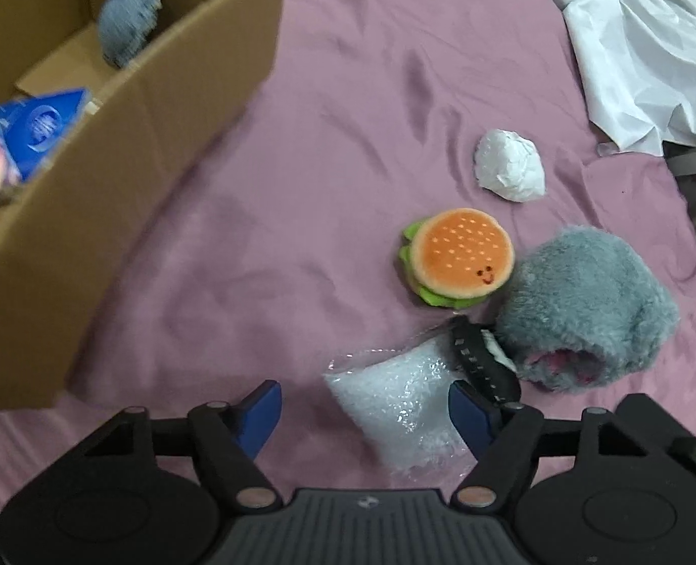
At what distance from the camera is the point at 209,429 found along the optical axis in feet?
0.28

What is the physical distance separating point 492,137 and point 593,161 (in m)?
0.14

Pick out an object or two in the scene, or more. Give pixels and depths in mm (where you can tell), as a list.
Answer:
- open cardboard box [118,163]: 99 mm
- blue packet [22,138]
- crumpled white wad [511,165]: 197 mm
- small black stitched plush [479,360]: 153 mm
- white sheet [644,52]: 356 mm
- pink bedsheet [320,127]: 196 mm

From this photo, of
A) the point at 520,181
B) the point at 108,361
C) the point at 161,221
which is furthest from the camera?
the point at 520,181

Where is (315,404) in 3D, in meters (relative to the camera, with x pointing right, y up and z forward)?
(-0.015, -0.054, 0.163)

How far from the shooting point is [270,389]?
129 millimetres

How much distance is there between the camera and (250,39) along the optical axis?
0.13 metres

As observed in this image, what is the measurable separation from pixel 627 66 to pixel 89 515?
26.69 inches

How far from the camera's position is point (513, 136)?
0.659 feet

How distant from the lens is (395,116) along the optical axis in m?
0.21

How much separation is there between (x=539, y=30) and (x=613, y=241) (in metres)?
0.31

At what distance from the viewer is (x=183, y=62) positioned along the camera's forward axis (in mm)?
100

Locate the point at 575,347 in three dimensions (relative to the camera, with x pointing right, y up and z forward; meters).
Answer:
(0.106, -0.029, 0.151)

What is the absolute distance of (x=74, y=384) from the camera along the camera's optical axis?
132 mm

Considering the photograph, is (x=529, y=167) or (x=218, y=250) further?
(x=529, y=167)

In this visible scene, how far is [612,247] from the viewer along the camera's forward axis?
0.500 ft

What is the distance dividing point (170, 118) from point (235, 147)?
0.07 metres

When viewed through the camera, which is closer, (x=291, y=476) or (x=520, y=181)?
(x=291, y=476)
